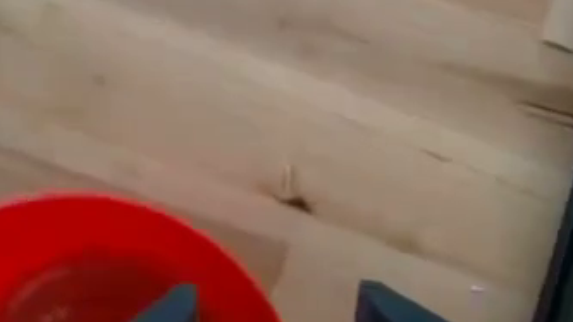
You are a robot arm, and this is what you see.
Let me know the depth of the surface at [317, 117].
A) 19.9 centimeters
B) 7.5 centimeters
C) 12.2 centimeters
A)

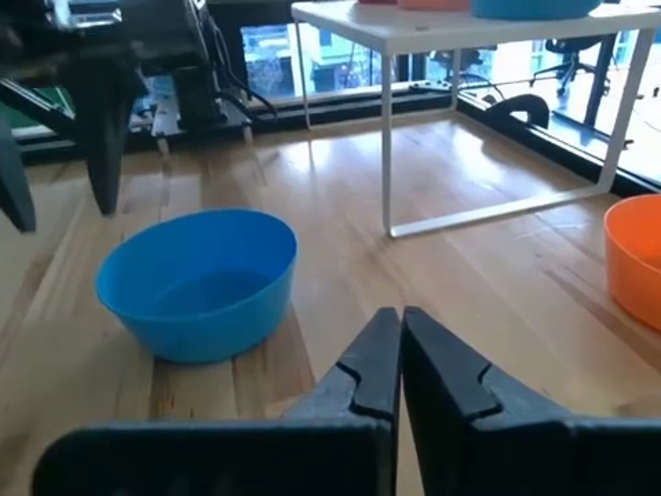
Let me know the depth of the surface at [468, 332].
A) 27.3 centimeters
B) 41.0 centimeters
A)

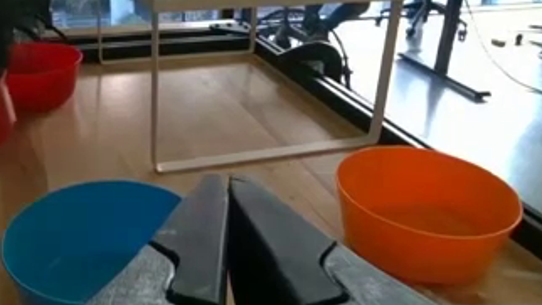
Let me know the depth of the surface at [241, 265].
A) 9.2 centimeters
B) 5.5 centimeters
A)

